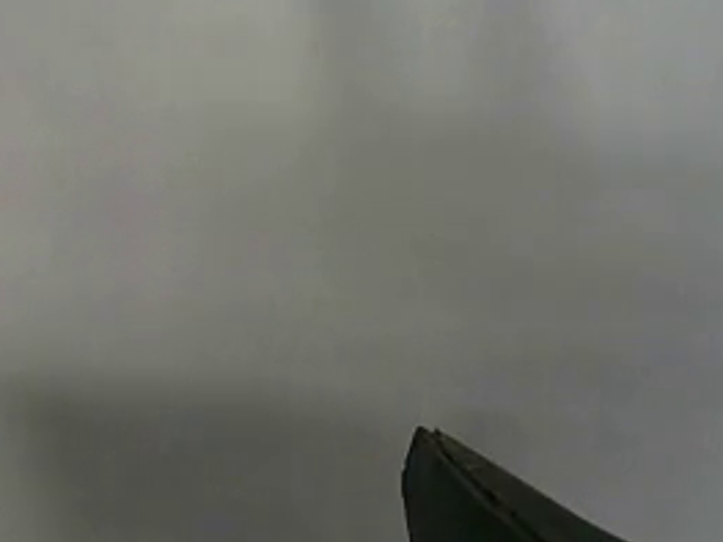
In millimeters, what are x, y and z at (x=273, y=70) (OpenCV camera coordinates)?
(-15, -33, 179)

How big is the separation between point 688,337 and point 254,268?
7.2 centimetres

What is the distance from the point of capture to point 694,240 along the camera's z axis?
0.609 ft

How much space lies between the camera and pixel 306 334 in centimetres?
18.9

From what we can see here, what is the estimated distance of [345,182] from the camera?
0.183m

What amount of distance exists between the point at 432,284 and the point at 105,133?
61mm

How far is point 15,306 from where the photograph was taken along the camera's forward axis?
0.614 ft

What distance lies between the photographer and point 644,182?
184mm

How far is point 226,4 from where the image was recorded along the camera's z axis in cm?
17.7

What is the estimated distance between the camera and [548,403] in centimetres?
19.1

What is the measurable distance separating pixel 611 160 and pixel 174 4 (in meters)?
0.075

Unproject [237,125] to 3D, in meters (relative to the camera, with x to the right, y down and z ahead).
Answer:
(-0.021, -0.024, 0.181)

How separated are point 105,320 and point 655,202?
9.3cm

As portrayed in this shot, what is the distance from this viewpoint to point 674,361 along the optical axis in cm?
19.0

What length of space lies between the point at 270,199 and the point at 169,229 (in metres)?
0.018

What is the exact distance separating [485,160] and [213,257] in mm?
48

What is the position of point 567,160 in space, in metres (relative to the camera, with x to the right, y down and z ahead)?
(0.032, -0.017, 0.183)

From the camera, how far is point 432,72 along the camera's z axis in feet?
0.589
